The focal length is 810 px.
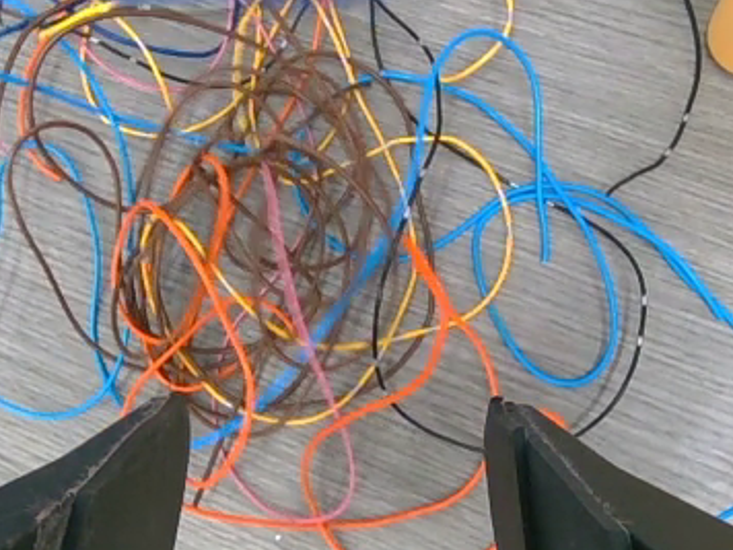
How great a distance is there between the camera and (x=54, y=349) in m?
0.291

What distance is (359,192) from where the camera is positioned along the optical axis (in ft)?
0.923

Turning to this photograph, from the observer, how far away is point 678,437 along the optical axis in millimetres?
255

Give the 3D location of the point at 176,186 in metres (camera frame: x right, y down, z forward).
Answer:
(-0.069, -0.032, 0.291)

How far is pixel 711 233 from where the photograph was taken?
0.264m

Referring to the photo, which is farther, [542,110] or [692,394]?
[542,110]

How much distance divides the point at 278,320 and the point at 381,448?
56 mm

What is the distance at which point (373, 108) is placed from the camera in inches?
11.26

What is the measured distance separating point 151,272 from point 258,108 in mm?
70

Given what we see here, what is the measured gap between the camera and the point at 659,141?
0.889ft

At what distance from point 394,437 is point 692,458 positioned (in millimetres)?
95

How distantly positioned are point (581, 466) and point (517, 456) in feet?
0.088

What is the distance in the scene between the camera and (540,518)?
4.61 inches

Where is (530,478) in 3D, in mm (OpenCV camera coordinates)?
(25, 32, 124)

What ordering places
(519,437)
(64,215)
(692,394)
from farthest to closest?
(64,215) → (692,394) → (519,437)

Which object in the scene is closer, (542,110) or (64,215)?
(542,110)

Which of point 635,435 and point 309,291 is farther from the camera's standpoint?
point 309,291

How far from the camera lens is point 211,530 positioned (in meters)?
0.272

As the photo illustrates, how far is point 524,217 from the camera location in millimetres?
273

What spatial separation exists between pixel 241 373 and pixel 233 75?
0.355 feet

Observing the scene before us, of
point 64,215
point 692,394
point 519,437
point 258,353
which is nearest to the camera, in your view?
point 519,437

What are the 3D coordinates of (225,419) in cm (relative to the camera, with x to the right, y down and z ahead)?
(-4.9, 5.0, 27.6)
